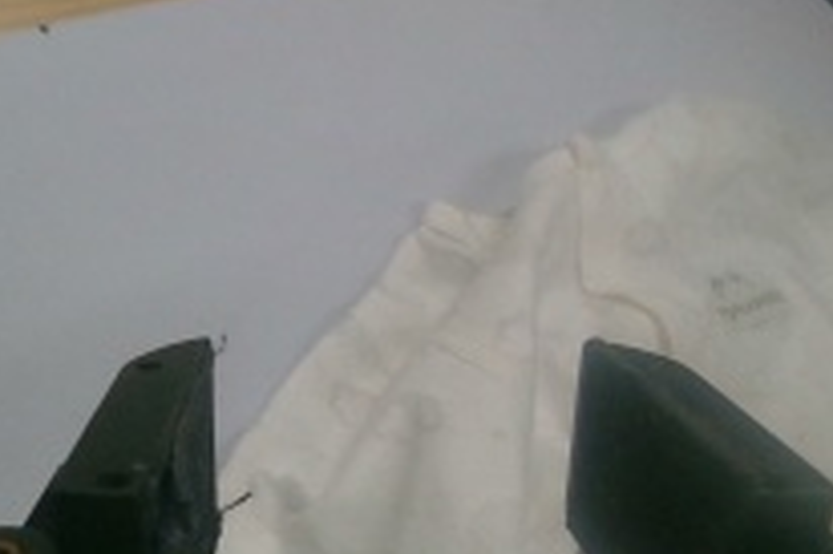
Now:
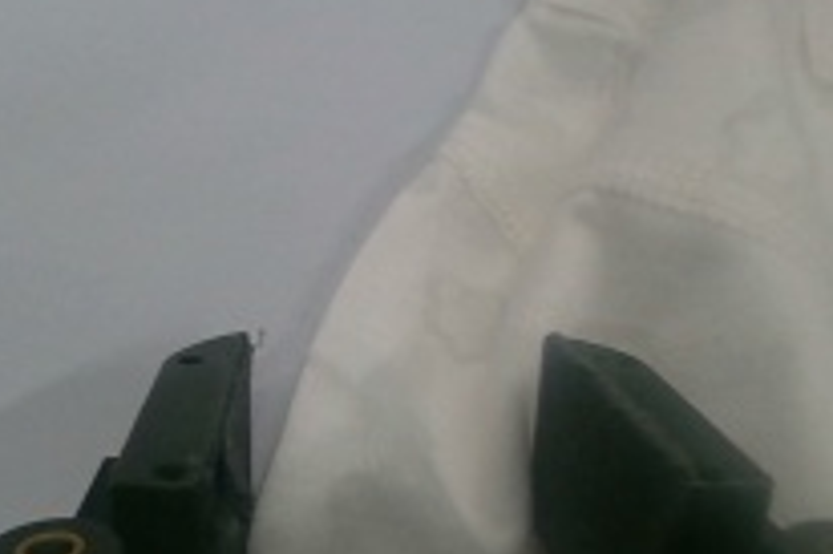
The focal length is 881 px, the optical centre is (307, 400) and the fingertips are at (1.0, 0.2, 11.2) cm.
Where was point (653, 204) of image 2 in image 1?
[460, 357]
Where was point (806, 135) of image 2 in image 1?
[539, 334]
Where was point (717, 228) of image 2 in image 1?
[488, 376]
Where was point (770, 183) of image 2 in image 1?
[514, 357]
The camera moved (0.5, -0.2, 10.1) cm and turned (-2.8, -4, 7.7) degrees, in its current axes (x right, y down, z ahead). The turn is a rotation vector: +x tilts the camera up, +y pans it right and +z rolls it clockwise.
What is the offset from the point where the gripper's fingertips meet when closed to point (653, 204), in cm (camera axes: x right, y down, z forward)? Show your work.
In image 1: (460, 357)
Lens distortion: small
Corrected for the turn = (460, 357) rotated by (2.8, 4, -7.7) degrees = (515, 288)
Parallax in x = 515 − 653 = -138 px
Pixels from centre = 515 − 307 = 208 px
Depth = (focal length × move right − pixels from centre × move ahead) / parallax = (881 × 0.5 − 208 × 10.1) / (-138) = (440.5 − 2100.8) / (-138) = -1660.3 / (-138) = 12.0 cm
Right of the camera = (x − centre x) × depth / focal length = (653 − 307) × 12.0 / 881 = 4.7 cm
Down from the camera = (y − centre y) × depth / focal length = (204 − 400) × 12.0 / 881 = -2.7 cm
Offset = (right, down, depth) − fingertips = (4.7, -2.7, 12.0) − (1.0, 0.2, 11.2) = (3.7, -2.9, 0.8) cm
Between the fingers? no
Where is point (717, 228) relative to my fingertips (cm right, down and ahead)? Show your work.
In image 1: (488, 376)
Lens distortion: small
Corrected for the turn = (488, 376) rotated by (2.8, 4, -7.7) degrees = (546, 303)
Parallax in x = 546 − 717 = -171 px
Pixels from centre = 546 − 307 = 239 px
Depth = (focal length × move right − pixels from centre × move ahead) / parallax = (881 × 0.5 − 239 × 10.1) / (-171) = (440.5 − 2413.9) / (-171) = -1973.4 / (-171) = 11.5 cm
Right of the camera = (x − centre x) × depth / focal length = (717 − 307) × 11.5 / 881 = 5.4 cm
Down from the camera = (y − centre y) × depth / focal length = (228 − 400) × 11.5 / 881 = -2.2 cm
Offset = (right, down, depth) − fingertips = (5.4, -2.2, 11.5) − (1.0, 0.2, 11.2) = (4.4, -2.4, 0.3) cm
Between the fingers? no
